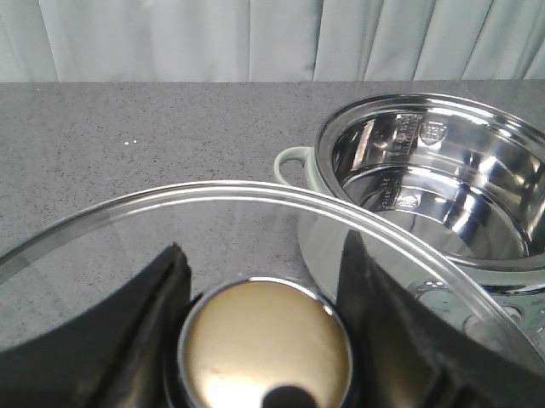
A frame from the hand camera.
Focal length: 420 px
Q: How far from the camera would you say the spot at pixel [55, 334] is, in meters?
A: 0.073
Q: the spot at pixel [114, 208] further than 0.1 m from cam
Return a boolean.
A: True
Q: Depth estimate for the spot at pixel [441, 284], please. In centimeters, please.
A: 16.4
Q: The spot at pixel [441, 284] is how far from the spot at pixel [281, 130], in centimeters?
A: 48.8
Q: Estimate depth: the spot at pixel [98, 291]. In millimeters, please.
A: 370
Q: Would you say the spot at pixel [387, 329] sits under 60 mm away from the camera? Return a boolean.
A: False
